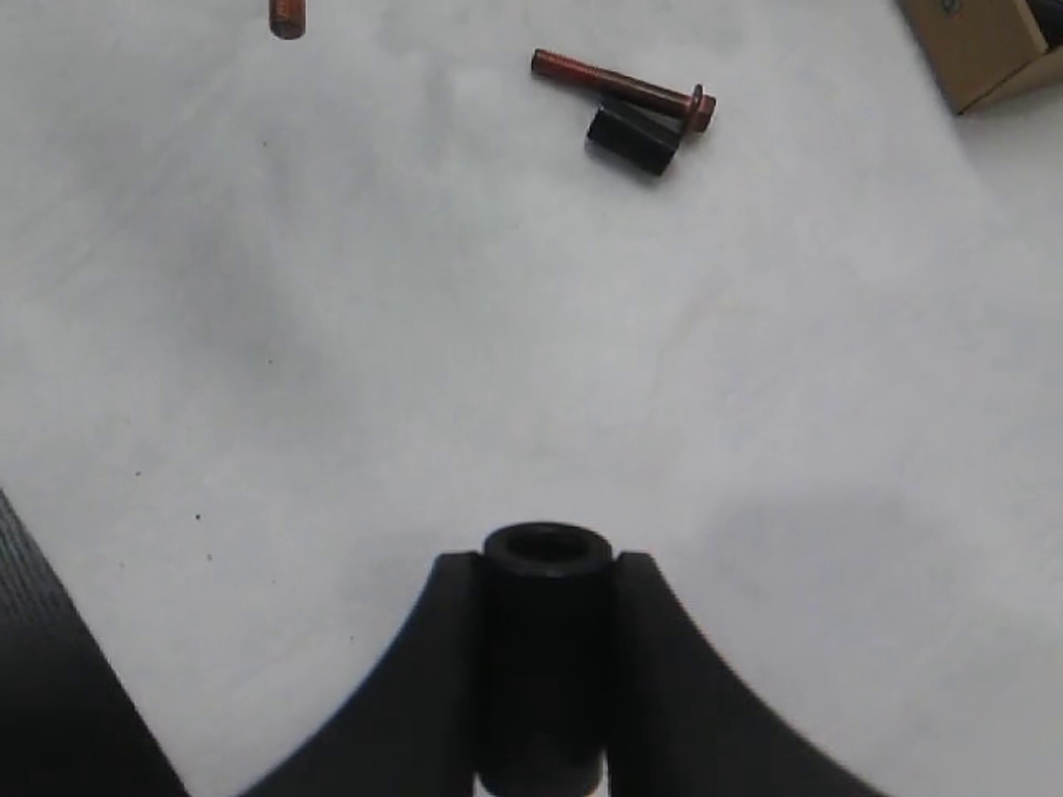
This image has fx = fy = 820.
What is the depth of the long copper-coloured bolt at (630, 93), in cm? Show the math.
Physical size ≈ 7.0 cm
Edge pixels: (534, 72), (712, 112)
Size in the image = √((712 - 534)² + (112 - 72)²) = 182 px
Depth = focal length · physical size / size in the image = 820 · 7.0 / 182 = 31.5 cm
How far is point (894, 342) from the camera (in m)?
0.325
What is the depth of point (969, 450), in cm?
32.3
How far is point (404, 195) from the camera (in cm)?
30.4
